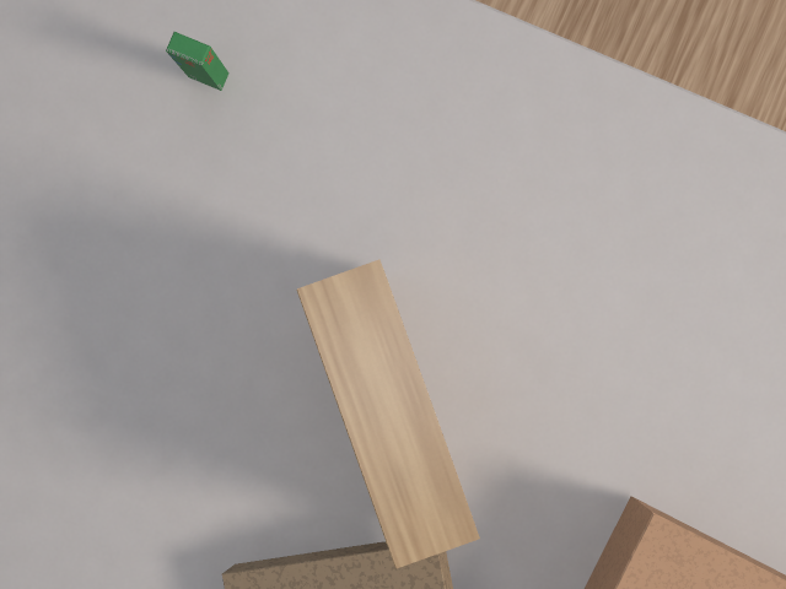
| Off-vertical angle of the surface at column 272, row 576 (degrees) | 79 |
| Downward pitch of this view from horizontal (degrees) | 88 |
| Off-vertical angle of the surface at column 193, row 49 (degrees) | 90 |
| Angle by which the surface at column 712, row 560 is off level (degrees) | 0 |
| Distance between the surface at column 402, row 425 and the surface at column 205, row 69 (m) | 0.216 |
